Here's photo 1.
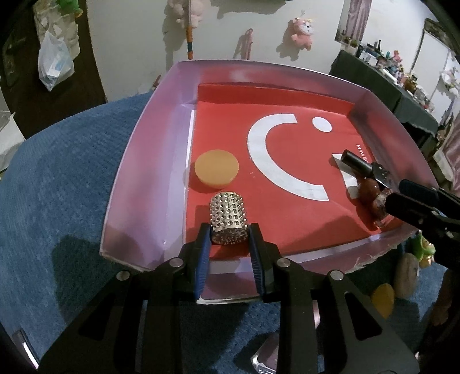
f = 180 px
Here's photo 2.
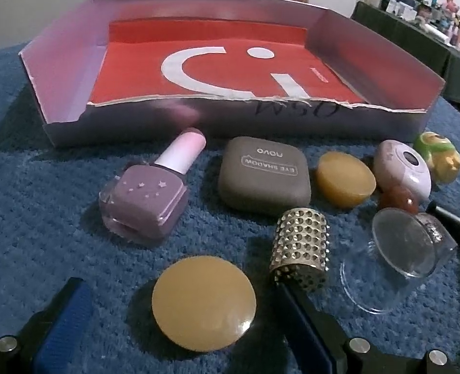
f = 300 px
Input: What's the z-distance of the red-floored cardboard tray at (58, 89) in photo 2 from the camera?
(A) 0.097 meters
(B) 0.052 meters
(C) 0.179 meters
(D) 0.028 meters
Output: C
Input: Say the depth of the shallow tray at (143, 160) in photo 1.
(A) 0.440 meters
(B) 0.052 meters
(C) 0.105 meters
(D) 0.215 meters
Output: C
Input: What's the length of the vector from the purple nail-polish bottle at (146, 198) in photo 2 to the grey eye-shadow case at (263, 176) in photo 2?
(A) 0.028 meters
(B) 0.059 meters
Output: B
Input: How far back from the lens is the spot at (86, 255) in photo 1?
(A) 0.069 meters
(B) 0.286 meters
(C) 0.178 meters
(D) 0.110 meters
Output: D
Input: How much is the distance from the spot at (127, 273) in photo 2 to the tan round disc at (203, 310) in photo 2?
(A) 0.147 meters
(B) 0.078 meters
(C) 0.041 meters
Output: C
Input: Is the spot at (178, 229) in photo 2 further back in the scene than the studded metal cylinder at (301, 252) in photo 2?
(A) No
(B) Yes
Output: B
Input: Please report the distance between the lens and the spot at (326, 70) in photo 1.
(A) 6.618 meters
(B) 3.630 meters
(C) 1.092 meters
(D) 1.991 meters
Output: C
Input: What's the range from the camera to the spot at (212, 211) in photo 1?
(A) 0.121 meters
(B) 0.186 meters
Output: A
